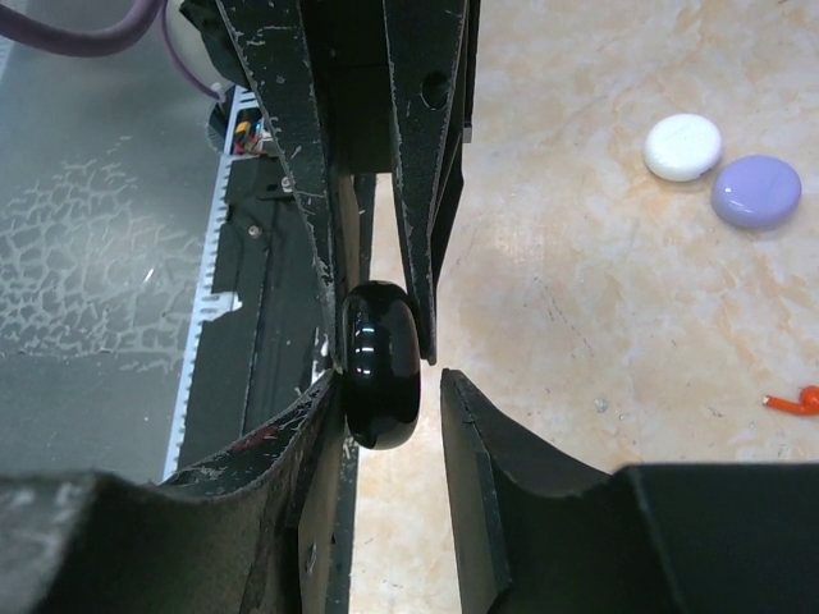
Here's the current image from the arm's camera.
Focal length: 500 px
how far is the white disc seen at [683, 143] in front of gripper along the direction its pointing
0.224 m
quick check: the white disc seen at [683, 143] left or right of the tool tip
Right
